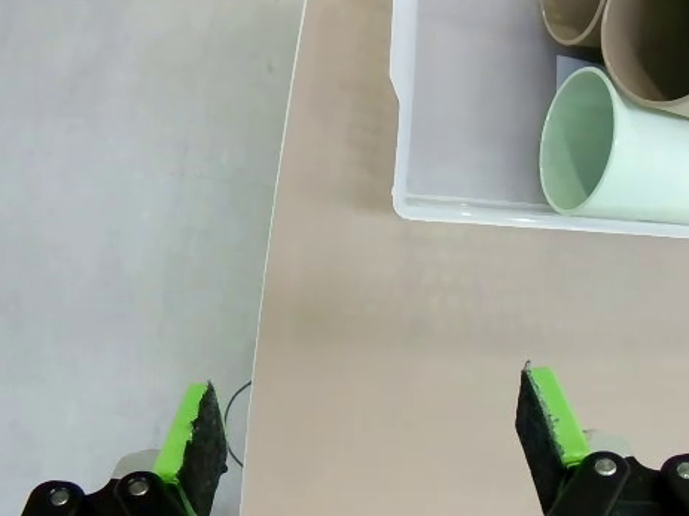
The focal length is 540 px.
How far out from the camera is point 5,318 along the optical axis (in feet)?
3.854

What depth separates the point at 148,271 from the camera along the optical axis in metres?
1.183

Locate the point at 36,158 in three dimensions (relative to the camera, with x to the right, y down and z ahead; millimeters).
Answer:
(-756, -234, 1158)

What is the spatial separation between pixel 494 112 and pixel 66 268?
3.751ft

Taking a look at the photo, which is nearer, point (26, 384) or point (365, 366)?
point (365, 366)

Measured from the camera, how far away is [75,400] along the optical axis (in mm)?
1194

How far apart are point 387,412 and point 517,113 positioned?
21.3 cm

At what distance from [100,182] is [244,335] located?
492 millimetres

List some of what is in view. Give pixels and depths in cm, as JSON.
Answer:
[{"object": "basket", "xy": [475, 55], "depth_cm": 32.9}, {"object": "mint cup", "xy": [661, 168], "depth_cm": 25.0}]

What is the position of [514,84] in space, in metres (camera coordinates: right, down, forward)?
(0.112, -0.114, 0.332)

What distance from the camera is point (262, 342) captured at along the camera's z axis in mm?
335

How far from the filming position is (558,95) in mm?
308

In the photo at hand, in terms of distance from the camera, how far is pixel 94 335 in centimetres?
118.6

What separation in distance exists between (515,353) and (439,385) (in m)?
0.055

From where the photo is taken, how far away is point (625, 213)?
0.880ft

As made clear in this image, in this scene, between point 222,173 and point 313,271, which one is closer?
point 313,271

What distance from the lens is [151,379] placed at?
3.931 feet
